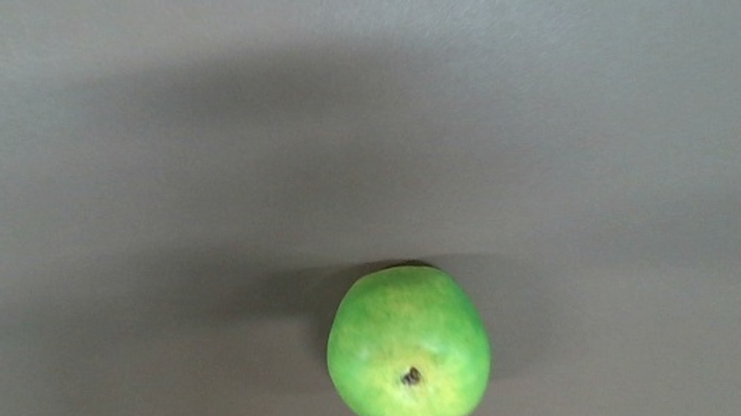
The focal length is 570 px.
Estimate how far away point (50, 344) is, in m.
0.350
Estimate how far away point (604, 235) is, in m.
0.288
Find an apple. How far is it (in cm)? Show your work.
Pixel: (408, 351)
Endpoints: (329, 376), (483, 325)
Apparent size = √((483 - 329)² + (376 - 325)²) = 162 px
Actual size ≈ 7.6 cm
Distance = focal length · actual size / apparent size = 570 · 7.6 / 162 = 26.7 cm
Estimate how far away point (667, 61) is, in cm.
25.6
